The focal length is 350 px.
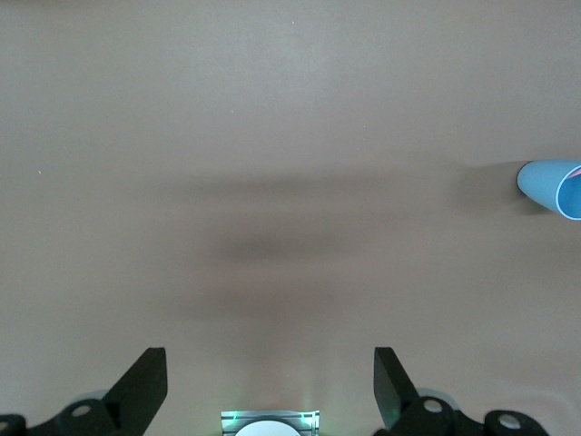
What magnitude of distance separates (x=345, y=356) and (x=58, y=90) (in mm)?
633

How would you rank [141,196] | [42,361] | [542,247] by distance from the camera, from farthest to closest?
[42,361] → [542,247] → [141,196]

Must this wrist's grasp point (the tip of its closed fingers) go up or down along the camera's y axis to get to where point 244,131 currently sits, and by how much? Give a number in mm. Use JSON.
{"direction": "up", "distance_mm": 196}

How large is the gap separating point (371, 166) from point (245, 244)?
0.24 m

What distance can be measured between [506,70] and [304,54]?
290 millimetres

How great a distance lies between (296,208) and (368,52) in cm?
24.7

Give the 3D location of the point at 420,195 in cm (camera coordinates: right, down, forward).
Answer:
(20.2, -4.2, 55.7)

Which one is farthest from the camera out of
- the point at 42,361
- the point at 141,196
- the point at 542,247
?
the point at 42,361

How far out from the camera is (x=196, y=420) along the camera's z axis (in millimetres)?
700

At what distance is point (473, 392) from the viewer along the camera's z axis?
69.3 cm

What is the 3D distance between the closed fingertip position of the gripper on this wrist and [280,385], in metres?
0.57

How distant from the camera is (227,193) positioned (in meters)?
0.55

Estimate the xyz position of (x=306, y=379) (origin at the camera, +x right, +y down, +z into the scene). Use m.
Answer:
(0.025, 0.301, 0.671)

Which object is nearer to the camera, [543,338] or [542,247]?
[542,247]

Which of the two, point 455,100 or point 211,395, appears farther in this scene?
point 211,395

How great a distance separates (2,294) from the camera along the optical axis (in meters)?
0.59

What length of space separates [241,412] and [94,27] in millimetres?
700

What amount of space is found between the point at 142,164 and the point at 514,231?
60.5 centimetres

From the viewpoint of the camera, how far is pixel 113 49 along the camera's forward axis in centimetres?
47.7

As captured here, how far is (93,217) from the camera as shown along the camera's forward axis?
554mm

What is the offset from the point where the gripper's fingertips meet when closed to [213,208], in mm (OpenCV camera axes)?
(-115, -83, 391)

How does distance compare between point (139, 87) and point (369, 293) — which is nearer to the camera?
point (139, 87)

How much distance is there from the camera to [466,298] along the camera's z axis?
2.034 ft

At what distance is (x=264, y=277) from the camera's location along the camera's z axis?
0.60 m

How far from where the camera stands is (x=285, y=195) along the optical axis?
0.55 meters

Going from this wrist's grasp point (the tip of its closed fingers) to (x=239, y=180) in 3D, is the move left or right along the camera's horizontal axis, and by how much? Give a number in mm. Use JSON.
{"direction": "left", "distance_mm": 73}

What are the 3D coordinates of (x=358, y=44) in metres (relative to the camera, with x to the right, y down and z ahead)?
(0.089, -0.246, 0.483)
